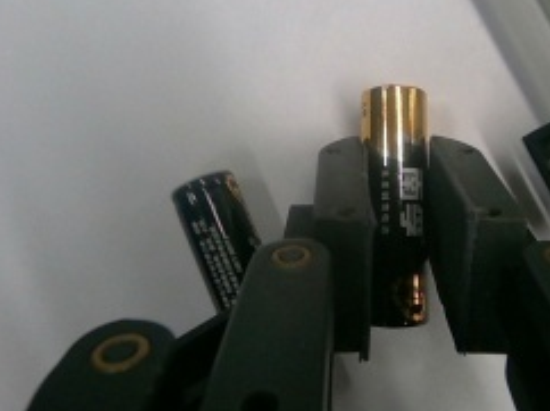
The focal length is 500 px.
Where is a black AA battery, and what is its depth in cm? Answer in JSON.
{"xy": [207, 198], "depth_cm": 10.1}
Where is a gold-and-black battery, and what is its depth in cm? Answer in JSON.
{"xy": [394, 103], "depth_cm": 9.0}
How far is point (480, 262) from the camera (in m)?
0.07
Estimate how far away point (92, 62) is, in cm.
12.1
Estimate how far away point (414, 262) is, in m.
0.09
